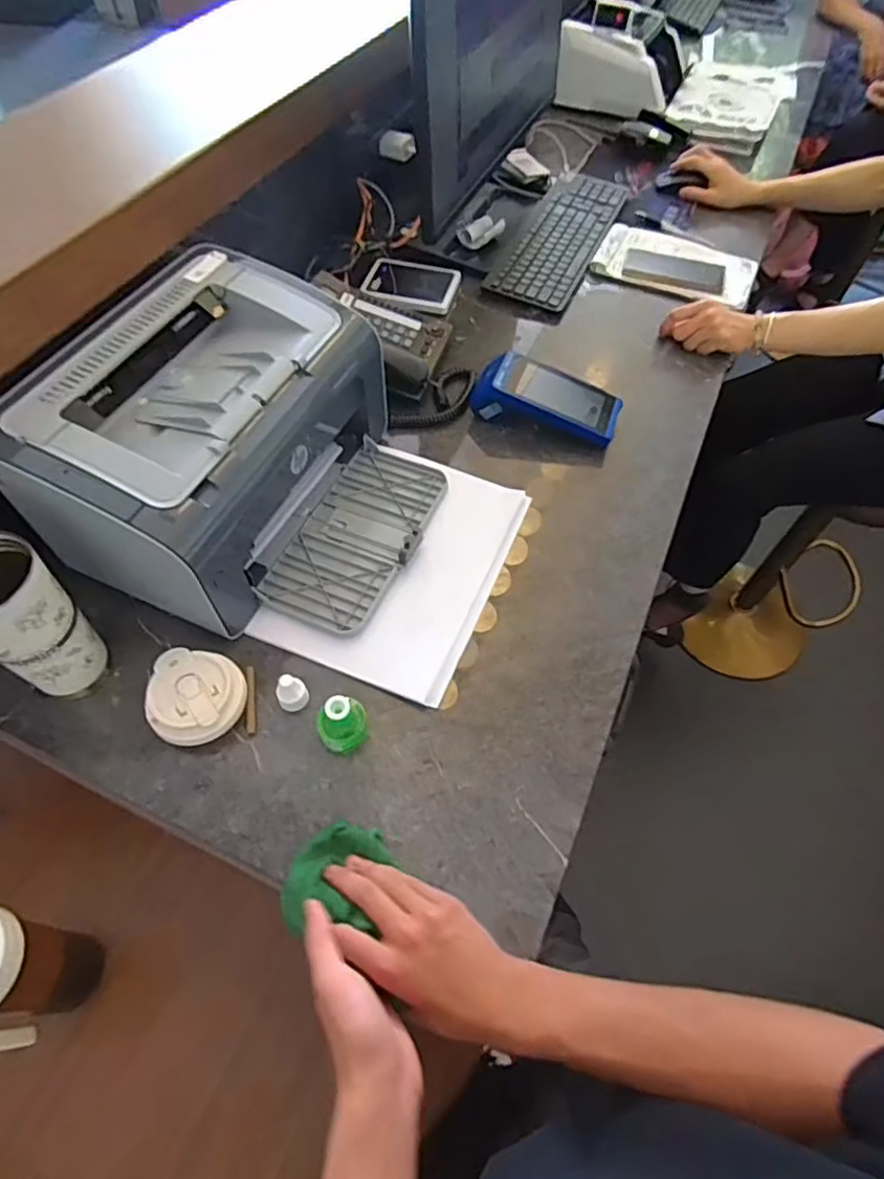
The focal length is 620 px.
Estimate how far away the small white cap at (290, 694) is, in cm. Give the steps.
Endpoints: (291, 675), (291, 713)
Actual size ≈ 3.6 cm
Size in the image = 713 - 675 = 38 px
Depth = focal length * actual size / size in the image = 620 * 3.6 / 38 = 58.7 cm
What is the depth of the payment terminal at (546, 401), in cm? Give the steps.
Endpoints: (476, 379), (617, 421)
Actual size ≈ 18.8 cm
Size in the image = sqrt((617 - 476)^2 + (421 - 379)^2) = 147 px
Depth = focal length * actual size / size in the image = 620 * 18.8 / 147 = 79.3 cm
